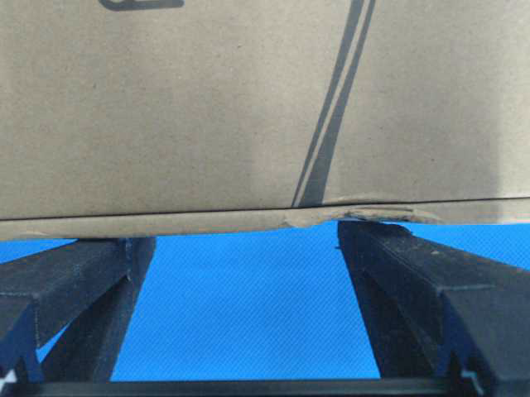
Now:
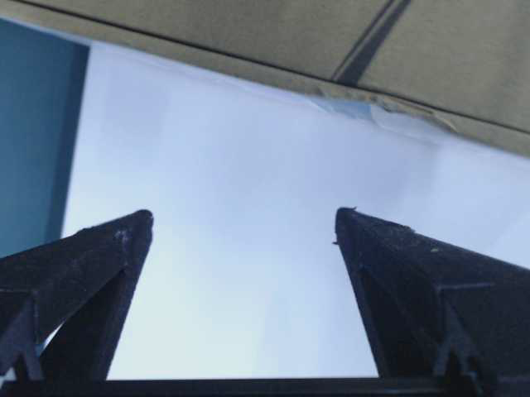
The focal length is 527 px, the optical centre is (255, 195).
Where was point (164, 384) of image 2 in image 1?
on the gripper
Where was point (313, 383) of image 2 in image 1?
on the gripper
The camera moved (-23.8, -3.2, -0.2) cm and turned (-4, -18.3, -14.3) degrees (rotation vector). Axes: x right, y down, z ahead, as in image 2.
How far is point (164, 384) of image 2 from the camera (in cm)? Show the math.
Same point in image 1: it moves with the camera, so can't triangulate
Depth by eye ≈ 7.9 cm
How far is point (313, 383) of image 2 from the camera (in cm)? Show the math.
Same point in image 1: it moves with the camera, so can't triangulate
Depth by eye ≈ 7.8 cm
